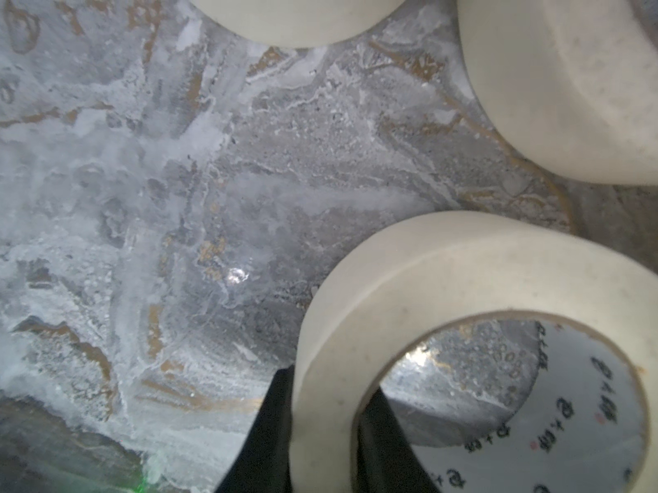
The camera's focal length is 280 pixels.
<question>Report fingertip-to-art tape roll @ x=580, y=93 range. Answer in cm.</question>
<answer>10.3 cm.</answer>
